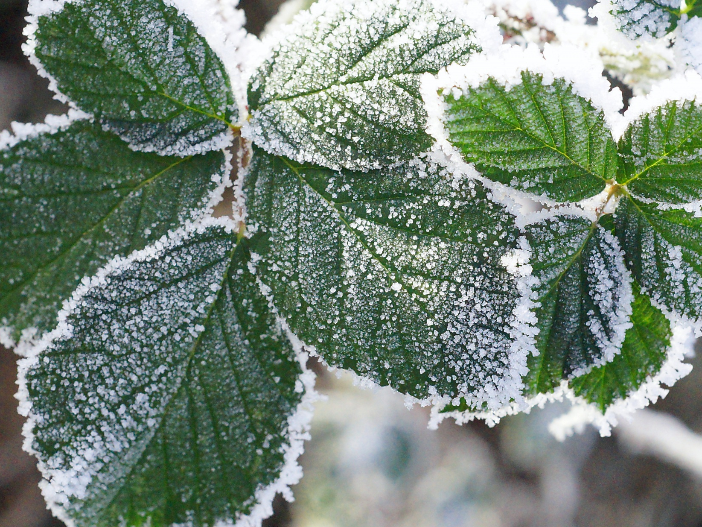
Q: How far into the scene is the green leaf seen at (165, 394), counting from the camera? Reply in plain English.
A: Along the camera's viewing axis, the green leaf seen at (165, 394) is 12.2 cm out.
